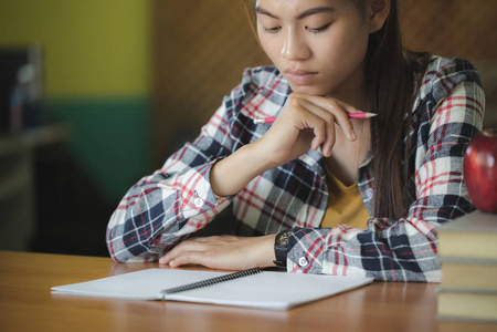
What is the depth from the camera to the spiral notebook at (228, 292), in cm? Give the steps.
Opposite edges: (55, 286), (337, 294)
True size across the view: about 26.4 cm
Size in pixels = sqrt((337 - 55)^2 + (294 - 286)^2) = 282 px
Focal length: about 1140 px
Depth = focal length * true size / size in pixels = 1140 * 26.4 / 282 = 106.7 cm
